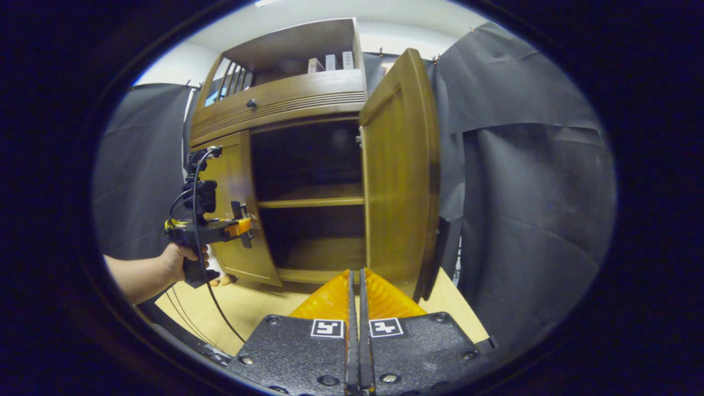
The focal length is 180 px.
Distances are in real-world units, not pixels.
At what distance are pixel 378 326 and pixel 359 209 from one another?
63.9 centimetres

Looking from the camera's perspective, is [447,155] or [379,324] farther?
[447,155]

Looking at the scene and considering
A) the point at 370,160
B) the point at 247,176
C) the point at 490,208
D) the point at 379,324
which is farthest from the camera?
the point at 490,208

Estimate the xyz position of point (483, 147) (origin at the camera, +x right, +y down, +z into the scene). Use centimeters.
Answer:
(53.3, -25.3, 54.4)

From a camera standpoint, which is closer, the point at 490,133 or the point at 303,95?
the point at 303,95

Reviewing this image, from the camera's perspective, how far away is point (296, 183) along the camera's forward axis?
612 mm

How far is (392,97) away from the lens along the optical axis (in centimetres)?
13.5

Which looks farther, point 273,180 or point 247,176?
point 273,180

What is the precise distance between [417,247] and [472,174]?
2.669 ft

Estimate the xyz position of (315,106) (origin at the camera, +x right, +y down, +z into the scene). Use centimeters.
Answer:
(-7.5, -22.1, 30.4)

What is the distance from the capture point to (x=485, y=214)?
60.7 cm

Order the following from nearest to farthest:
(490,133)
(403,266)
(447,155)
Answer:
(403,266)
(490,133)
(447,155)

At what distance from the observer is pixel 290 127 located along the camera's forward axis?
332 mm

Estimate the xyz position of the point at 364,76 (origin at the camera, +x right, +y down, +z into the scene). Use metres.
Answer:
(0.025, -0.309, 0.288)

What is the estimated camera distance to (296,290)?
0.503m

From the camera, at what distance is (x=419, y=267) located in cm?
11.8

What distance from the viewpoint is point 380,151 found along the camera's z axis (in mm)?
211

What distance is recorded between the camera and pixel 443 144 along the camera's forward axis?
2.705 ft

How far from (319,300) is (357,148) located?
576mm

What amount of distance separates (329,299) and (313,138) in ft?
1.914

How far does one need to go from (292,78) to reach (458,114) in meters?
0.780

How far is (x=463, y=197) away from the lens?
0.851 m

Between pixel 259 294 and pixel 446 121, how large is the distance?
1.245m
